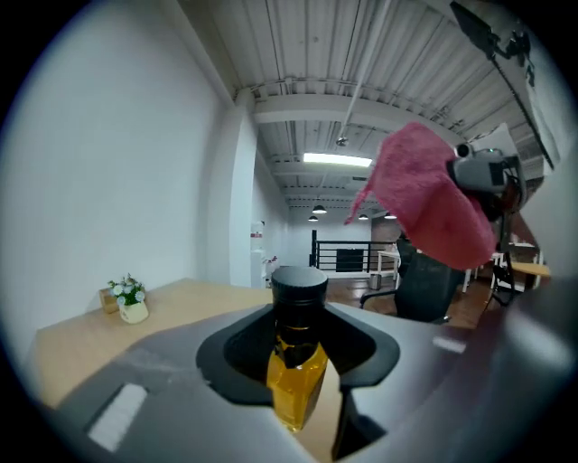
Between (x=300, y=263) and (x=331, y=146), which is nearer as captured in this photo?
(x=331, y=146)

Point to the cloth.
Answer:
(424, 203)

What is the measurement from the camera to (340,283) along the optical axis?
9.641ft

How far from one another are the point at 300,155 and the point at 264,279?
2.747 meters

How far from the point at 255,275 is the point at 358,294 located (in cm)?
190.9

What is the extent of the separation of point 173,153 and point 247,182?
2.833 feet

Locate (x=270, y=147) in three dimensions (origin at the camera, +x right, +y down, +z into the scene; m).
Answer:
(-0.442, -1.831, 2.619)

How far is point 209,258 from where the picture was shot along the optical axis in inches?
45.23

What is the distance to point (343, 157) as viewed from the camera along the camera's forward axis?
1.940 m

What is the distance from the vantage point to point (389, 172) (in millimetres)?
89

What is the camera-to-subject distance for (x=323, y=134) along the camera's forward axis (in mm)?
2141

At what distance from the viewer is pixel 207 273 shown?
1.150m

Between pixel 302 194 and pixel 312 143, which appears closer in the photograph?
pixel 312 143

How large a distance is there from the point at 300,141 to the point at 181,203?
2.454m

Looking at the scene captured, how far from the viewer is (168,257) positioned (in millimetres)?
732

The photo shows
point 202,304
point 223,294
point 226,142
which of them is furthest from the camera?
point 226,142

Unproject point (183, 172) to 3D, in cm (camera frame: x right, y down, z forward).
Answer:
(-80.9, -46.1, 82.1)

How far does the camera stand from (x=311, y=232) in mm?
4476
